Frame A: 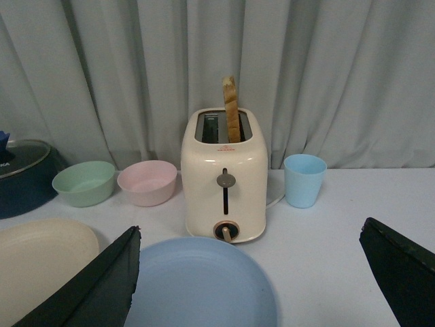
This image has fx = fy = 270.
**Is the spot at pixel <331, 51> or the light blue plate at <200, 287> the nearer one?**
the light blue plate at <200, 287>

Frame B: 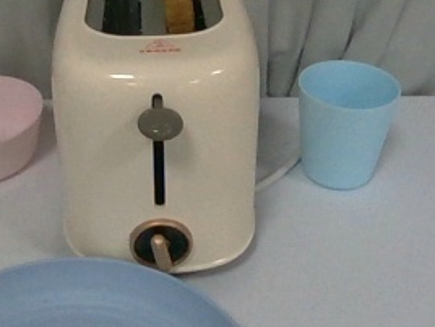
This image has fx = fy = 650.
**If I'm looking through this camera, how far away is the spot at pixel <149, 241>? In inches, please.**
about 16.0 in

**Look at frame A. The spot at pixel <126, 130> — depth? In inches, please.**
about 22.2 in

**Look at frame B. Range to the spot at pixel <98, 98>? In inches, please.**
about 14.1 in

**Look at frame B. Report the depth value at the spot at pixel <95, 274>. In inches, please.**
about 16.1 in

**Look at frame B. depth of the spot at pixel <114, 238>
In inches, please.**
about 16.2 in

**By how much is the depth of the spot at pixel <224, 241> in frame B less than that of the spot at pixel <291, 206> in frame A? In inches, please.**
3.5 in

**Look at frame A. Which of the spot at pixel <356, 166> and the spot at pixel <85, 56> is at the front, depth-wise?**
the spot at pixel <85, 56>

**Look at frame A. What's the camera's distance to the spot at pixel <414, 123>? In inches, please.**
about 21.6 in

